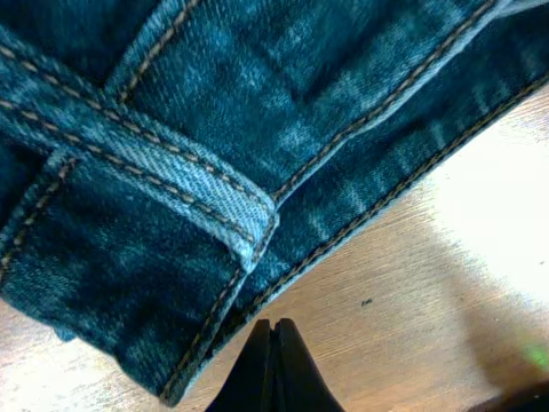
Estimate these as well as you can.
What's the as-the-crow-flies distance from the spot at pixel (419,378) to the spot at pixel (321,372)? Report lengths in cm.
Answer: roughly 9.7 cm
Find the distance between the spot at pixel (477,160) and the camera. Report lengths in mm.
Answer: It's about 275 mm away.
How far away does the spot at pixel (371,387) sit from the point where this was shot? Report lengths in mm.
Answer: Depth: 339 mm.
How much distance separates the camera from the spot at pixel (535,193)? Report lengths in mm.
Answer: Approximately 292 mm.
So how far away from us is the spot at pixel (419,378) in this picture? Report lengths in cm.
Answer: 34.3 cm from the camera.
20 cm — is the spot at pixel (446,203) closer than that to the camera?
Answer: no
